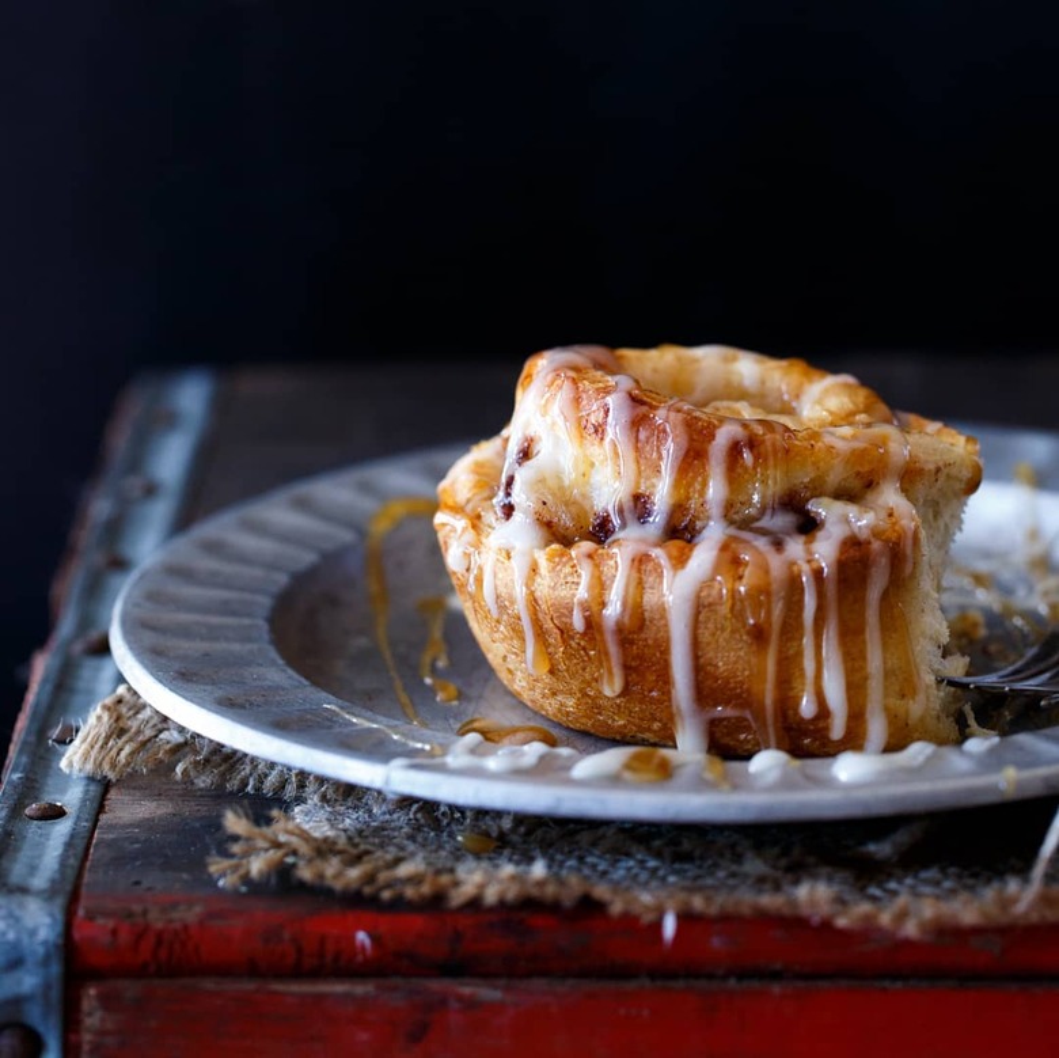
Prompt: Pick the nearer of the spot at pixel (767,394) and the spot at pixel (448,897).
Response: The spot at pixel (448,897)

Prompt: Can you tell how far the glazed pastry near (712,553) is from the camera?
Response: 36.6 centimeters

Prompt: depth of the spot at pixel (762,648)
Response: 36.8 centimeters

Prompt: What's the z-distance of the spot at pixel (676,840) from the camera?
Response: 35.0 centimeters

